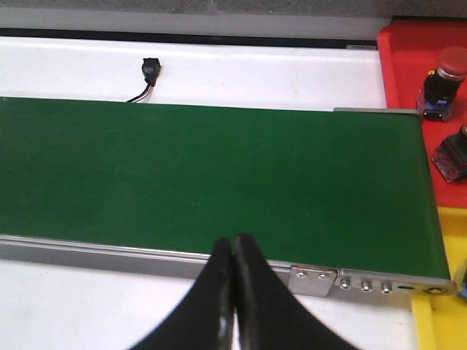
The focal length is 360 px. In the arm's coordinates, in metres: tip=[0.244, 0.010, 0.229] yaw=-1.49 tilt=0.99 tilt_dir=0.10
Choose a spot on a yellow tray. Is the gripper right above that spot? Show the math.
Yellow tray: pixel (440, 316)
Spot straight below the gripper: (248, 348)
Gap right in the picture ≈ 0.158 m
Gap up in the picture ≈ 0.031 m
Picture right, in the arm's axes = (cos(yaw), sin(yaw)) = (cos(-1.49), sin(-1.49)) = (0.081, -0.997)
Picture up, in the arm's axes = (-sin(yaw), cos(yaw)) = (0.997, 0.081)
Move = gap right × picture right + gap up × picture up = 0.158 × (0.081, -0.997) + 0.031 × (0.997, 0.081) = (0.044, -0.155) m
New position = tip + move = (0.244, 0.010) + (0.044, -0.155) = (0.288, -0.145) m
Length of the move = √(0.044² + (-0.155)²) = 0.161 m
Lined up (within 0.02 m)? 0.161 ≥ 0.02, so no
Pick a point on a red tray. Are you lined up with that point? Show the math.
Red tray: pixel (409, 45)
Spot straight below the gripper: (248, 348)
Gap right in the picture ≈ 0.216 m
Gap up in the picture ≈ 0.350 m
Picture right, in the arm's axes = (cos(yaw), sin(yaw)) = (cos(-1.49), sin(-1.49)) = (0.081, -0.997)
Picture up, in the arm's axes = (-sin(yaw), cos(yaw)) = (0.997, 0.081)
Move = gap right × picture right + gap up × picture up = 0.216 × (0.081, -0.997) + 0.350 × (0.997, 0.081) = (0.366, -0.187) m
New position = tip + move = (0.244, 0.010) + (0.366, -0.187) = (0.610, -0.177) m
Length of the move = √(0.366² + (-0.187)²) = 0.411 m
Lined up (within 0.02 m)? 0.411 ≥ 0.02, so no
